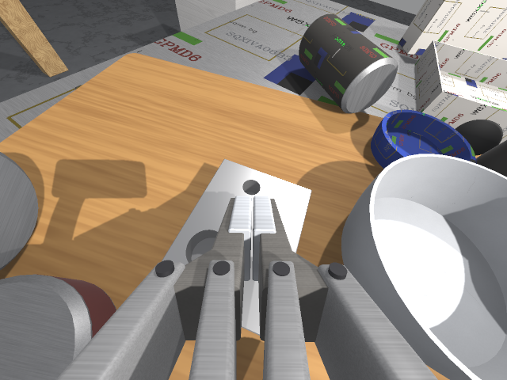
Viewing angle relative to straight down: 31°
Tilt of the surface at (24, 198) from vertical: 0°
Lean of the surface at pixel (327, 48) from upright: 31°
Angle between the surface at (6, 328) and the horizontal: 0°
